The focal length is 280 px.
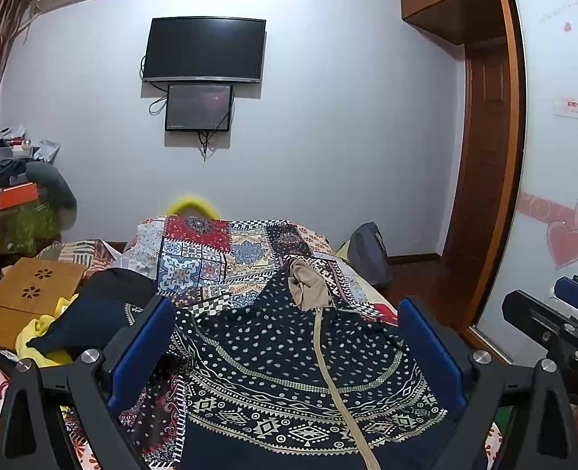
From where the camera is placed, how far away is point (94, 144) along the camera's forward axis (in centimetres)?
135.7

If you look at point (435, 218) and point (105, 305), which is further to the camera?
point (435, 218)

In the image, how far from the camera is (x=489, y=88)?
1.48 m

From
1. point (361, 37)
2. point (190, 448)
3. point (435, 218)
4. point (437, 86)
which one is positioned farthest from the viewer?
point (435, 218)

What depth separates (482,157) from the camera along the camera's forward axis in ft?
5.56

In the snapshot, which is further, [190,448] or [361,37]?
[361,37]

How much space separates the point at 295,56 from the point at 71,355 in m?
1.82

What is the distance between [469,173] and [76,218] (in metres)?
3.00

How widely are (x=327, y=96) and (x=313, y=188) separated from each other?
628 mm

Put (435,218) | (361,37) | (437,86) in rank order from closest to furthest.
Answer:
(361,37), (437,86), (435,218)

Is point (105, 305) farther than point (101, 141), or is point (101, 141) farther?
point (101, 141)

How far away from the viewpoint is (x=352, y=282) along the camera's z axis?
88.1 cm

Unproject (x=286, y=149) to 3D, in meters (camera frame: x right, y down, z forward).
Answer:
(-0.012, -0.540, 1.683)

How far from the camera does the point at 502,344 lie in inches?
39.01

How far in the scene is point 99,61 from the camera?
1.17 meters

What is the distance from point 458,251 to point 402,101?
51.75 inches

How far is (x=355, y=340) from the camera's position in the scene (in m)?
0.57

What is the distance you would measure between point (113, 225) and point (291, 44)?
166.8cm

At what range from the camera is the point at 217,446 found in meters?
0.26

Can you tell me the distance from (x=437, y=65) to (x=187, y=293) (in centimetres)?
238.0

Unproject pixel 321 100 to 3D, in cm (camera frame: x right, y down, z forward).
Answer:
(21.5, -86.4, 161.7)

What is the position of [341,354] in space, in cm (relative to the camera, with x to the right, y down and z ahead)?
(11.0, 25.0, 52.8)

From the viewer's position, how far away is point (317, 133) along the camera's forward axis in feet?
5.55
